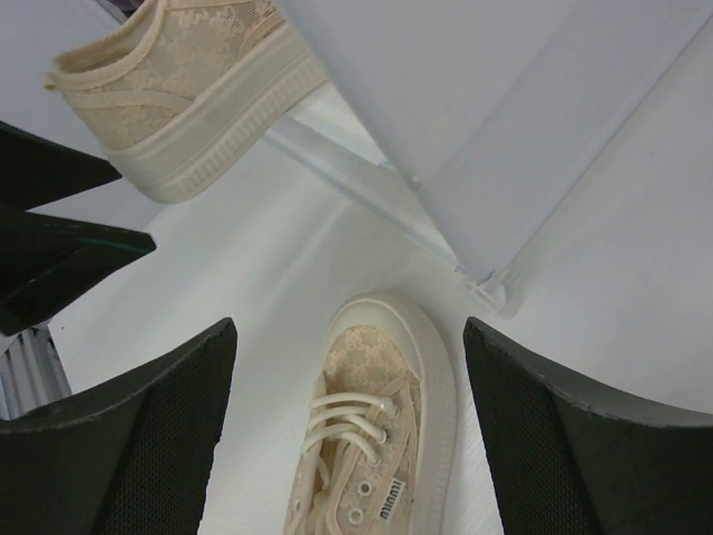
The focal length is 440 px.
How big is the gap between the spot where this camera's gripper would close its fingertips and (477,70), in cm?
12.3

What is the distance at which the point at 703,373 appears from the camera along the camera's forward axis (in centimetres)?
25.0

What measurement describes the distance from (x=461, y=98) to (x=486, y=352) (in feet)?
0.378

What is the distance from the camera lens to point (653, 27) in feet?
0.875

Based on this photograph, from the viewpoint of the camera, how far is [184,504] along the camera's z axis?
10.4 centimetres

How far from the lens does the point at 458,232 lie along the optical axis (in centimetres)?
24.5

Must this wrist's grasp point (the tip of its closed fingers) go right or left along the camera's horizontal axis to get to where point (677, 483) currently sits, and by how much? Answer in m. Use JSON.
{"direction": "right", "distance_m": 0.043}

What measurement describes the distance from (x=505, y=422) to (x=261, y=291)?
360 mm

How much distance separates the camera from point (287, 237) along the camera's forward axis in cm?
45.6

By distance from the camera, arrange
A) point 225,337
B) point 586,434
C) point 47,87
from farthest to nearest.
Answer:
point 47,87 > point 225,337 > point 586,434

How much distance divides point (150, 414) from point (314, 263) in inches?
13.31

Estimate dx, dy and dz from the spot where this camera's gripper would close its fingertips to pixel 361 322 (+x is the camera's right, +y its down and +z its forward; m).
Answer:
(0.007, 0.018, 0.165)

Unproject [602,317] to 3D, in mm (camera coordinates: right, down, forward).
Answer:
(165, 32, 287)

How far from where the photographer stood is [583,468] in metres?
0.073

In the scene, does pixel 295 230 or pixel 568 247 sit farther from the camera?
pixel 295 230

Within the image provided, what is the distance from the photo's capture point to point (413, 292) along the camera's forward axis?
1.182 feet

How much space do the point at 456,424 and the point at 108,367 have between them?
0.425 m

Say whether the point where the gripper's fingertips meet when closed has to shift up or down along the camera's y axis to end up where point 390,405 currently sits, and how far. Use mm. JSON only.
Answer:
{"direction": "down", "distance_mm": 65}

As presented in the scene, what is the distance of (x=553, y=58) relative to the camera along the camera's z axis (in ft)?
0.708

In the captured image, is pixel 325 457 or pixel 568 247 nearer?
pixel 325 457

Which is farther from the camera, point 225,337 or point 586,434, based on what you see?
point 225,337

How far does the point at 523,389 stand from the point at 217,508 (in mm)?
363

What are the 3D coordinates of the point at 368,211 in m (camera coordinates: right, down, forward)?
(0.013, -0.055, 0.417)

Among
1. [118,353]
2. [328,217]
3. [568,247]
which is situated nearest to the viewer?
[568,247]

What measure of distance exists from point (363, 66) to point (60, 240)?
0.180 meters

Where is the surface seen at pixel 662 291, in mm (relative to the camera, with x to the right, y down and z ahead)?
(197, 15, 276)

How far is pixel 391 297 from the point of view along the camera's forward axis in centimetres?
32.2
